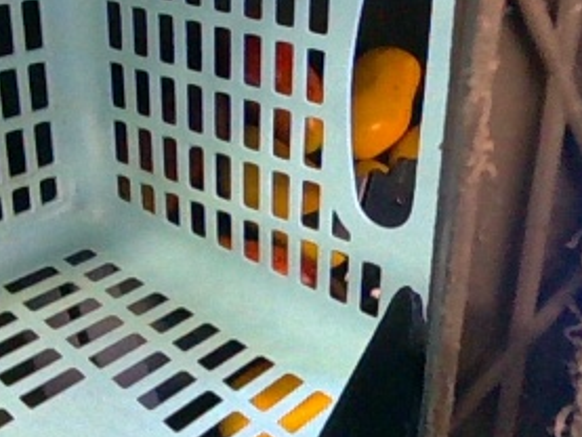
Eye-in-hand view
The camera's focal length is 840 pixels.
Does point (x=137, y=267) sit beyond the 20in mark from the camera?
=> no
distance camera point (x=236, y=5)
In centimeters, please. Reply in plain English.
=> Along the camera's viewing axis, point (x=236, y=5) is 29.6cm out.
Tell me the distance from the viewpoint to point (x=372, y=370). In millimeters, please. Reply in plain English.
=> In camera coordinates, point (x=372, y=370) has a depth of 80mm.
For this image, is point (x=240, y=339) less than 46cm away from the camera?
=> yes
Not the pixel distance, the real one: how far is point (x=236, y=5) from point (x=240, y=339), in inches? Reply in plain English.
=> The vector from point (x=236, y=5) to point (x=240, y=339) has a length of 5.3in.
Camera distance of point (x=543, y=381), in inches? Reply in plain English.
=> From the viewpoint of this photo, point (x=543, y=381) is 2.6in away.
